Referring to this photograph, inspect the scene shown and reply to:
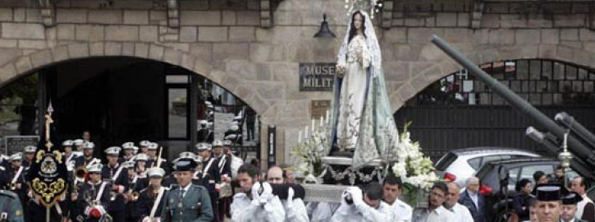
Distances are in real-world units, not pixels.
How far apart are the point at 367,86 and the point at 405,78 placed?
1169cm

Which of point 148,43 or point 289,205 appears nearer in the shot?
point 289,205

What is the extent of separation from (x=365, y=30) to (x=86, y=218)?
202 inches

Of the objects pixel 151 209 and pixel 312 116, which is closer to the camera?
pixel 151 209

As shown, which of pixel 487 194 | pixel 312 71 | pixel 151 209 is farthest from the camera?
pixel 312 71

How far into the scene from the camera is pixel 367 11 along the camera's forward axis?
14.7 metres

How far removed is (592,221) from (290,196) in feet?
12.9

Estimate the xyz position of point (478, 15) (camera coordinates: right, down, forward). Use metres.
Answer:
(3.64, -1.92, 25.74)

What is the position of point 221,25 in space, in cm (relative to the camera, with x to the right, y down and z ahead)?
(-152, -173, 2599)

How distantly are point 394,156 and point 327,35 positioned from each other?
1119 centimetres

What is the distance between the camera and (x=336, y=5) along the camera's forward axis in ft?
83.9

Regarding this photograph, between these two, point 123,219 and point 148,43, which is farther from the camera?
point 148,43

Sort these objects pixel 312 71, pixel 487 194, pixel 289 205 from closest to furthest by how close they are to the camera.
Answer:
pixel 289 205
pixel 487 194
pixel 312 71

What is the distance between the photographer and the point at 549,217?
9.28 metres

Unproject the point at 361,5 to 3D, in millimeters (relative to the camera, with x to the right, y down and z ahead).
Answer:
(724, -1193, 14528)

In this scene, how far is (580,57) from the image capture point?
26.0m

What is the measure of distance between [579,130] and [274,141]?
7.00 m

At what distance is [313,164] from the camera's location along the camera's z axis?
14.6 m

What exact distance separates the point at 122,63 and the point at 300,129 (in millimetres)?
7823

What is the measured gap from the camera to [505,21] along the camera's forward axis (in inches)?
1023

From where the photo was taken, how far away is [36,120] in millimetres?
27323

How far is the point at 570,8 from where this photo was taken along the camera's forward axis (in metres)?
26.0

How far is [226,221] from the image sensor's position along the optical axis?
23832 mm
